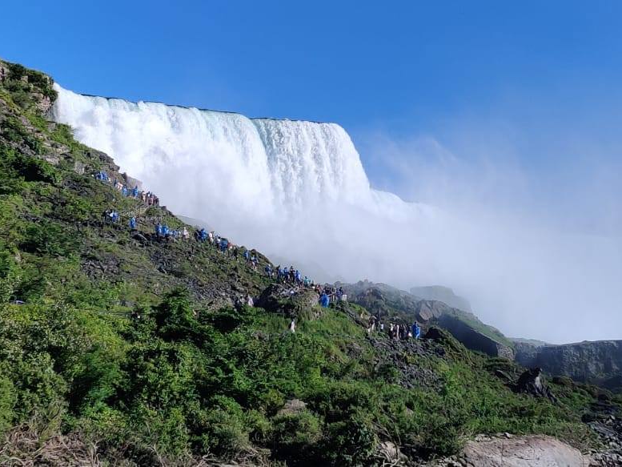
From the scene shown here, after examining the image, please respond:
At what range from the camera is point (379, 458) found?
45.1 feet

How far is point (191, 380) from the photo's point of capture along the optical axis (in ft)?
47.7

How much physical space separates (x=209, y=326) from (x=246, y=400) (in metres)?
4.09

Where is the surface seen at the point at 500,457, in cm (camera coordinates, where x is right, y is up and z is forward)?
(547, -647, 1517)

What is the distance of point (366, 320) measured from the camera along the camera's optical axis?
29371 mm

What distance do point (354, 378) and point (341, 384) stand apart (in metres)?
4.00

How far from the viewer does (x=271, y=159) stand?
6490 cm

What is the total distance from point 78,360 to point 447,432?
9.35m

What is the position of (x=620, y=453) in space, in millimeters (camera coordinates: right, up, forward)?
(11726, -8367, 19394)

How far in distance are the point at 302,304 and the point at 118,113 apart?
36.3 m

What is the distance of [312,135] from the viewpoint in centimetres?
6872

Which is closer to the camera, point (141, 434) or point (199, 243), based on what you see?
point (141, 434)

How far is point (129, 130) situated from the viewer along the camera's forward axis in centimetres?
5382

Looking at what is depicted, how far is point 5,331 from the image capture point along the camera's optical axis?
11956 mm

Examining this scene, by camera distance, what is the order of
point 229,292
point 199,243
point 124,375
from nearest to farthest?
1. point 124,375
2. point 229,292
3. point 199,243

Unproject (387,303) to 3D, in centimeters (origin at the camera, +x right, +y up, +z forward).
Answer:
(667, -613, 4703)

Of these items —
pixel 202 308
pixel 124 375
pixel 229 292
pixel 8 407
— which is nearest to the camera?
pixel 8 407

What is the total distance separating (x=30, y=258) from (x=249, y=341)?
9335 mm

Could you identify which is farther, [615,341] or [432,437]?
[615,341]

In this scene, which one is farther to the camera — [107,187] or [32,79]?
[32,79]

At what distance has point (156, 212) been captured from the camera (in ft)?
115

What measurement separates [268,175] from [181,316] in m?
47.1

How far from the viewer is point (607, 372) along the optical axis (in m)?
44.5
